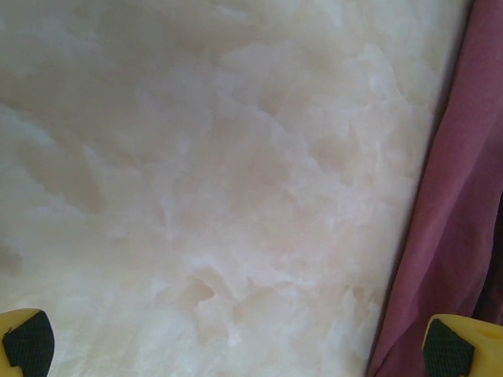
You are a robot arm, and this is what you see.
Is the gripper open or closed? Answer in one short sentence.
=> The gripper is open.
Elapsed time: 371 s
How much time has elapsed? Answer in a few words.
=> 371 seconds
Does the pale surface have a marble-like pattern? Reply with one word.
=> Yes
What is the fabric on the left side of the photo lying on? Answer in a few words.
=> The fabric is on the right.
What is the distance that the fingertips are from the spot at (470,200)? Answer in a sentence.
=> Measured at the fingertips, my distance to the spot at (470,200) is 202 mm.
